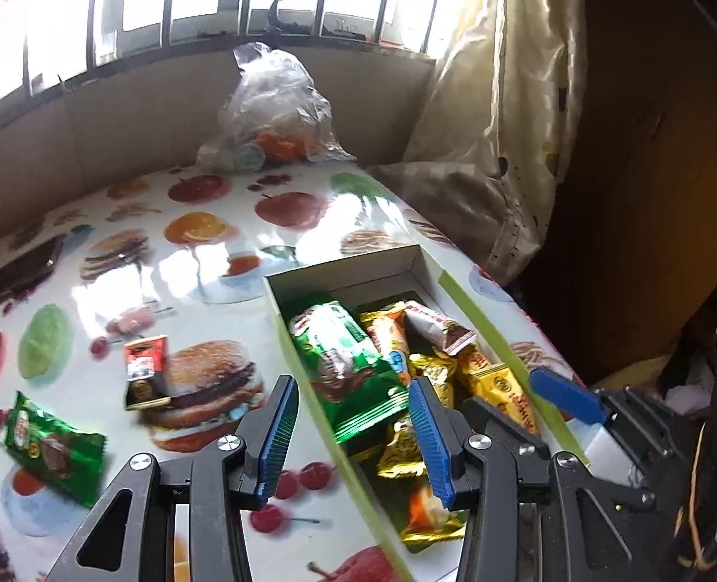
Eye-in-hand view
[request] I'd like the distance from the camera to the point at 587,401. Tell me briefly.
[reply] The camera is 12.7 centimetres from the point at 587,401.
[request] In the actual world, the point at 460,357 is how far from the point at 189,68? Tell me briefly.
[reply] Roughly 57.9 centimetres in a straight line.
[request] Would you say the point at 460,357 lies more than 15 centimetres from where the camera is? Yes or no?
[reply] Yes.
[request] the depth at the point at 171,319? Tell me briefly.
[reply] The point at 171,319 sits about 22.4 centimetres away.
